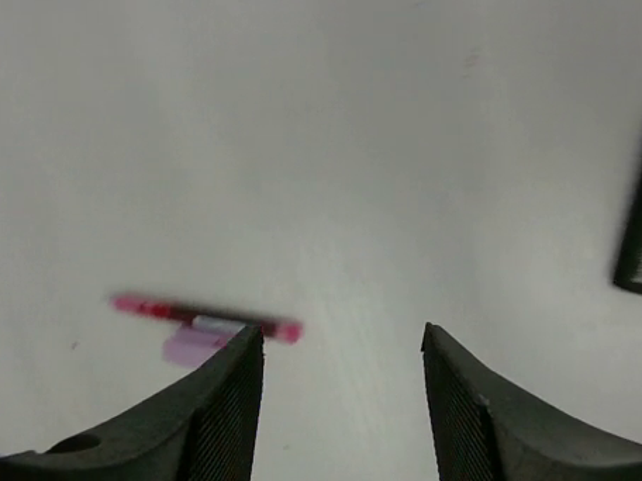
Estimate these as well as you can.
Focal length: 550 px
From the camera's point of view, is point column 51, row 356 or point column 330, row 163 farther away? point column 51, row 356
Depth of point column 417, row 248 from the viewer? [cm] 27.0 centimeters
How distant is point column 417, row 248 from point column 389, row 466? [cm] 12.4 centimeters
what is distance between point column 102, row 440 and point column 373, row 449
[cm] 24.7 centimeters
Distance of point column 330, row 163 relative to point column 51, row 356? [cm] 22.1 centimeters
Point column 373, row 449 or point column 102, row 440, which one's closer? point column 102, row 440
